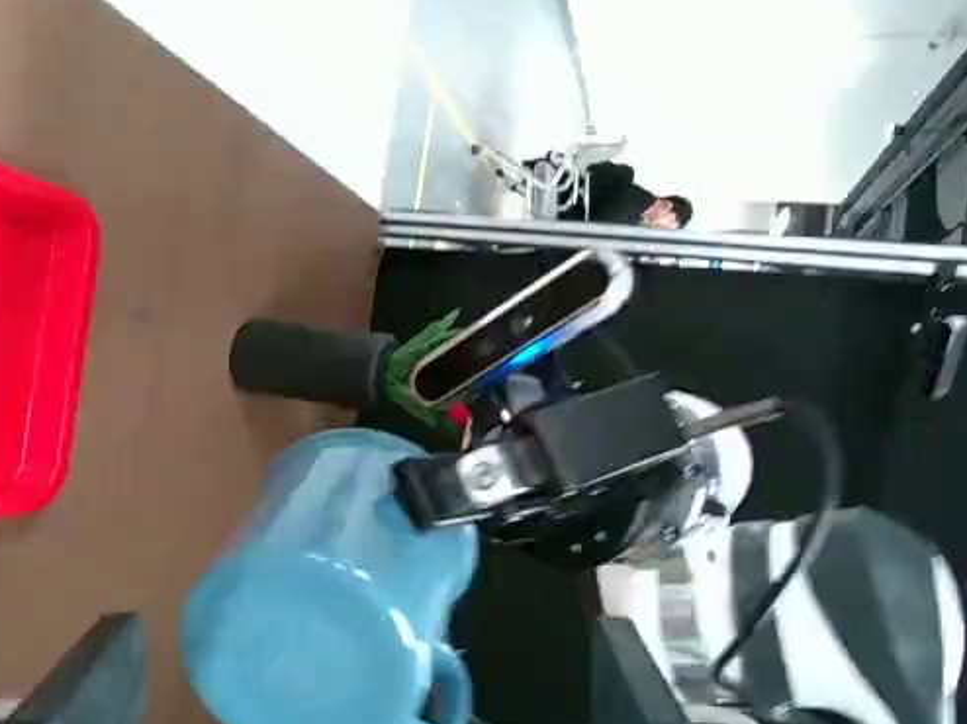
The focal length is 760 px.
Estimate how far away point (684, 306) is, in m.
1.181
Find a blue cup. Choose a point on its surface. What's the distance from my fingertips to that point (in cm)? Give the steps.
Where the fingertips would meet: pixel (372, 626), depth ~ 15.6 cm
Blue cup: pixel (320, 658), depth ~ 27.6 cm
Ahead = object depth - fingertip depth = 27.6 - 15.6 = 12.0 cm
Right of the fingertips ~ -2.5 cm
Down from the fingertips ~ 5.1 cm
Total distance = sqrt(ahead**2 + right**2 + down**2) = sqrt(12.0**2 + (-2.5)**2 + 5.1**2) = 13.3 cm
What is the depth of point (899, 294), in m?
1.089
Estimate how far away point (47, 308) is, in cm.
65.4
